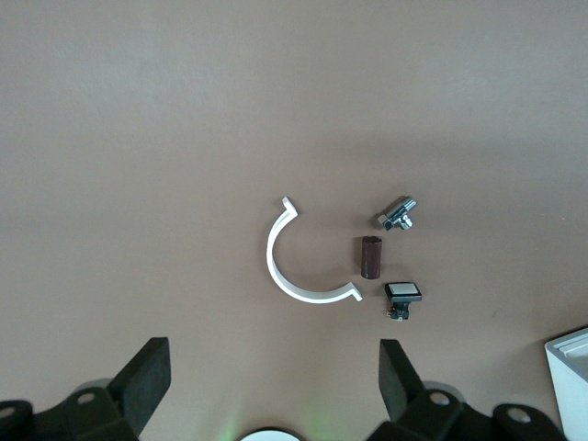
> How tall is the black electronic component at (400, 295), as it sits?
About 3.3 cm.
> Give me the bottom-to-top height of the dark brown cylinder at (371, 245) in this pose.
About 2.5 cm.
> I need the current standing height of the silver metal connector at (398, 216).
About 2.1 cm.
